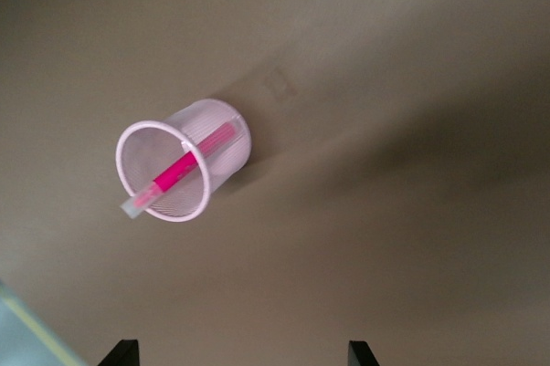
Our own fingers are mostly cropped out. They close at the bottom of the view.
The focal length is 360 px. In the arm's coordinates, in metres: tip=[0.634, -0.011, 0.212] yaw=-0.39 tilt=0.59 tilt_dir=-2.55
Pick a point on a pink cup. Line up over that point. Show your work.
Pink cup: pixel (233, 156)
Where the gripper would land: (334, 166)
Offset right in the image ≈ -0.077 m
Offset up in the image ≈ 0.020 m
Image right, in the arm's axes = (cos(yaw), sin(yaw)) = (cos(-0.39), sin(-0.39)) = (0.925, -0.380)
Image up, in the arm's axes = (-sin(yaw), cos(yaw)) = (0.380, 0.925)
Move = offset right × image right + offset up × image up = -0.077 × (0.925, -0.380) + 0.020 × (0.380, 0.925) = (-0.064, 0.048) m
New position = tip + move = (0.634, -0.011) + (-0.064, 0.048) = (0.570, 0.037) m
Length of the move = √((-0.064)² + 0.048²) = 0.080 m
Lined up before the move (within 0.02 m)? 0.080 ≥ 0.02, so no
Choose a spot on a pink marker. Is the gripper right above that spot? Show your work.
Pink marker: pixel (178, 171)
Where the gripper would land: (334, 166)
Offset right in the image ≈ -0.113 m
Offset up in the image ≈ 0.015 m
Image right, in the arm's axes = (cos(yaw), sin(yaw)) = (cos(-0.39), sin(-0.39)) = (0.925, -0.380)
Image up, in the arm's axes = (-sin(yaw), cos(yaw)) = (0.380, 0.925)
Move = offset right × image right + offset up × image up = -0.113 × (0.925, -0.380) + 0.015 × (0.380, 0.925) = (-0.099, 0.057) m
New position = tip + move = (0.634, -0.011) + (-0.099, 0.057) = (0.535, 0.046) m
Length of the move = √((-0.099)² + 0.057²) = 0.114 m
Lined up (within 0.02 m)? 0.114 ≥ 0.02, so no
